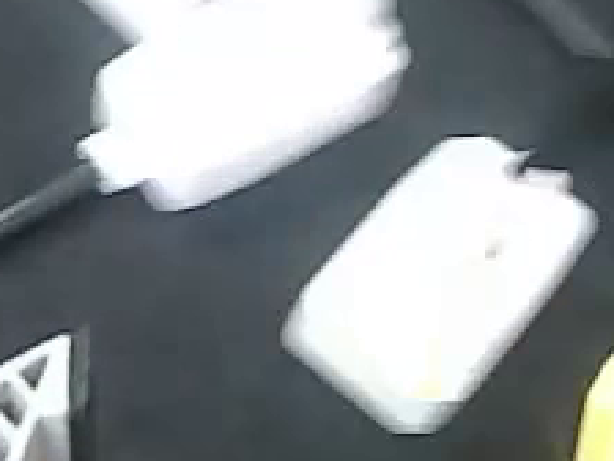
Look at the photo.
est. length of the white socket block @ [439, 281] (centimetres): 5.3
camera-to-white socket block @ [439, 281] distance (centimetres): 20.3
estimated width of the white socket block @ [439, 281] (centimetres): 3.2
